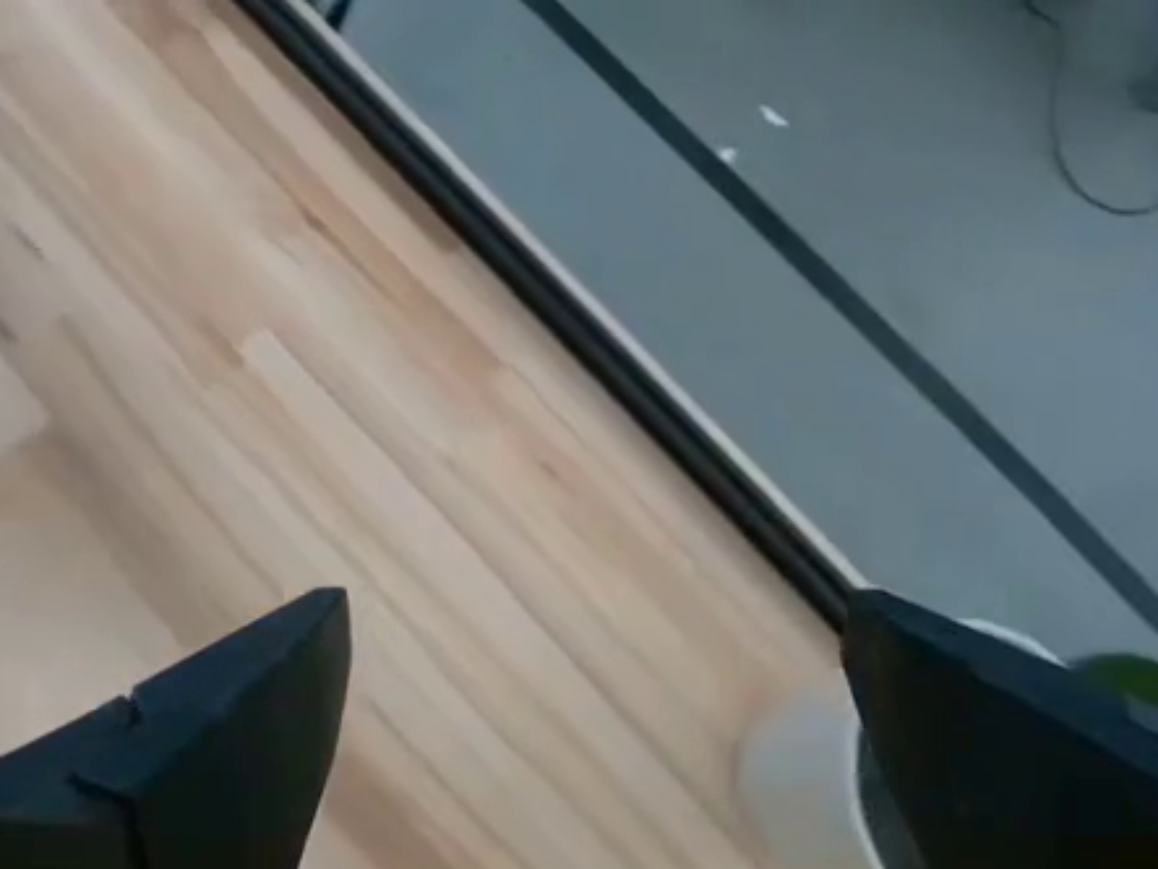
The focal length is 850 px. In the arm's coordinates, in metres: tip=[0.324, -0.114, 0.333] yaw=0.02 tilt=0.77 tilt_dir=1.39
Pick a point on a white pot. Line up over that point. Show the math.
White pot: at (822, 786)
Spot straight below the gripper: (425, 773)
Offset right in the image ≈ 0.159 m
Offset up in the image ≈ -0.009 m
Image right, in the arm's axes = (cos(yaw), sin(yaw)) = (cos(0.02), sin(0.02)) = (1.000, 0.020)
Image up, in the arm's axes = (-sin(yaw), cos(yaw)) = (-0.020, 1.000)
Move = offset right · image right + offset up · image up = 0.159 · (1.000, 0.020) + (-0.009) · (-0.020, 1.000) = (0.159, -0.006) m
New position = tip + move = (0.324, -0.114) + (0.159, -0.006) = (0.483, -0.120) m
Length of the move = √(0.159² + (-0.006)²) = 0.159 m
Already lined up (within 0.02 m)? 0.159 ≥ 0.02, so no
